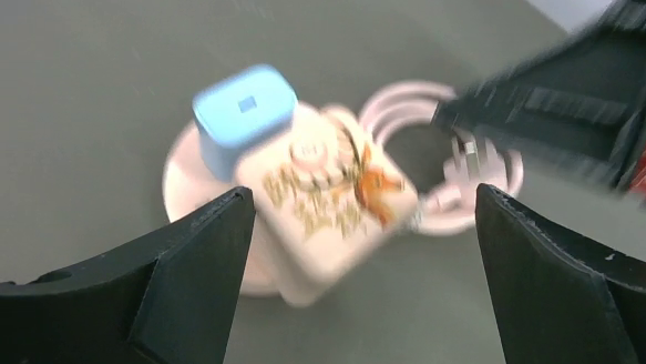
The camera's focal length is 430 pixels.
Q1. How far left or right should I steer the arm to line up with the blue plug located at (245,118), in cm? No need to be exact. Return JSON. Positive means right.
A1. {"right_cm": -5}

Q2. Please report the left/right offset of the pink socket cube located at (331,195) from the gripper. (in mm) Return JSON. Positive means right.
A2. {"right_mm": -11}

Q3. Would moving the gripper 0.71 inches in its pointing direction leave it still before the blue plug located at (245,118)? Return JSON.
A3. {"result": true}

